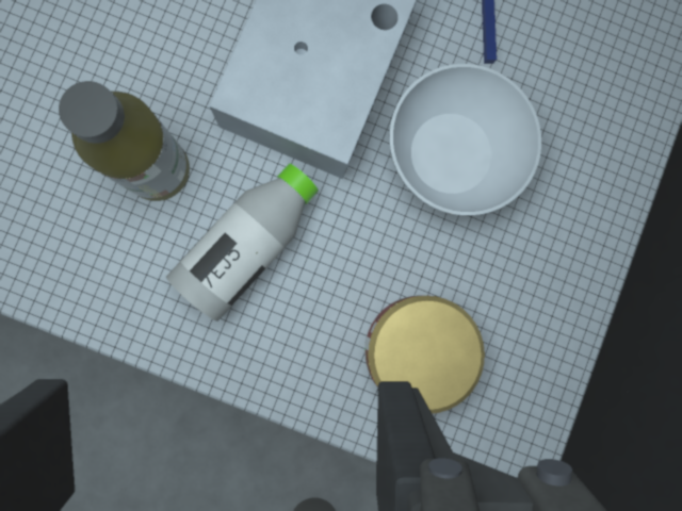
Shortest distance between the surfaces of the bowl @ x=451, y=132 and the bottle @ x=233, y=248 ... 2.3 inches
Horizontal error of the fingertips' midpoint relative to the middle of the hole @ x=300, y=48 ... 8.0 inches
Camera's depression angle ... 85°
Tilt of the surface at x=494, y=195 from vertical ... 26°
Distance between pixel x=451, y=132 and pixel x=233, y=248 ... 7.7 inches
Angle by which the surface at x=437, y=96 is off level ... 59°
